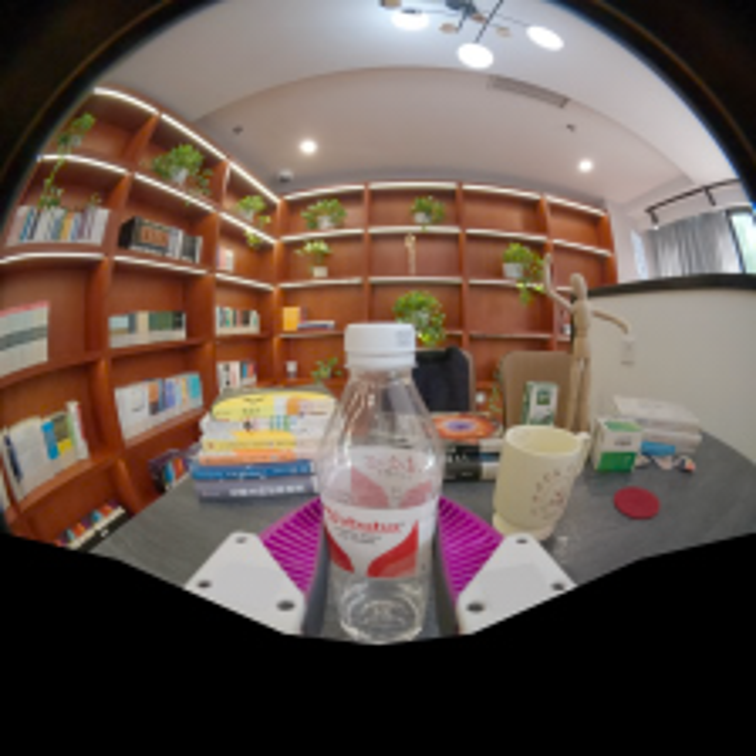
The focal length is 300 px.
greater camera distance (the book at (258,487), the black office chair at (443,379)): The black office chair.
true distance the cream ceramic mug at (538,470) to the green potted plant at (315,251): 98 inches.
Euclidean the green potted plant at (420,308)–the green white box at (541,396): 74 inches.
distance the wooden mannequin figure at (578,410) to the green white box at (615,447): 4 inches.
